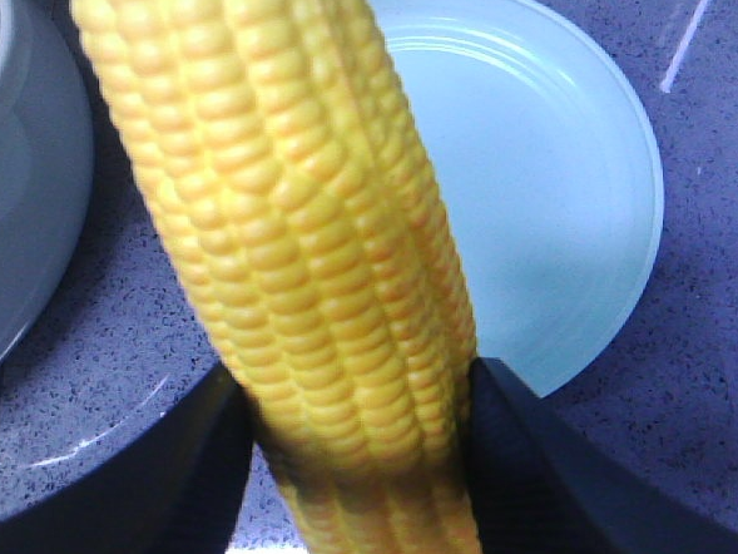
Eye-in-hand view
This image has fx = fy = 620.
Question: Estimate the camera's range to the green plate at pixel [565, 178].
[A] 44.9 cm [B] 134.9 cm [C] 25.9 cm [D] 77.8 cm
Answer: C

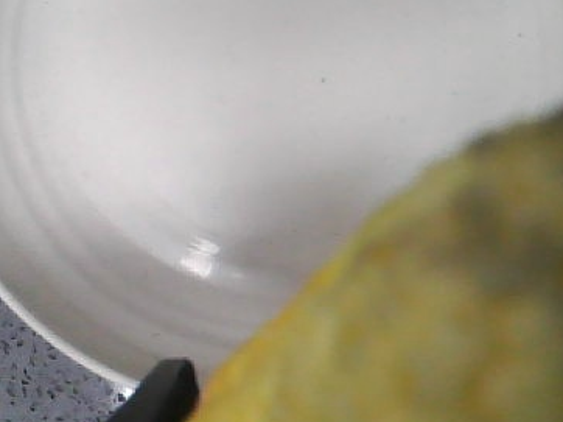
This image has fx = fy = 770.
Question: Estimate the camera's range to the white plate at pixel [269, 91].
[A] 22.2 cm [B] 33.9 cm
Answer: A

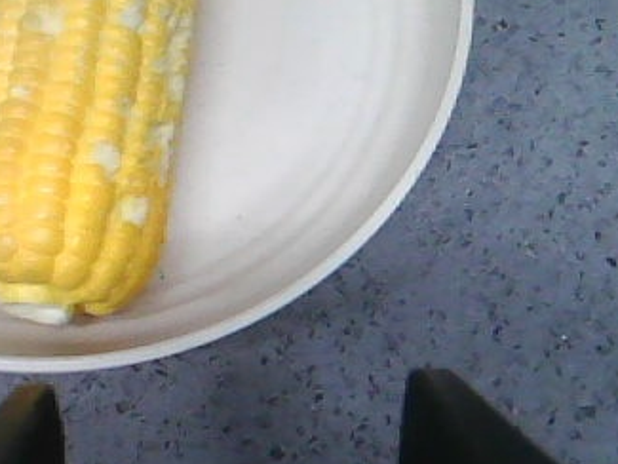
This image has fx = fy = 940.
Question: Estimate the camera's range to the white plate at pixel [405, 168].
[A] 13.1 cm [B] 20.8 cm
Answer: B

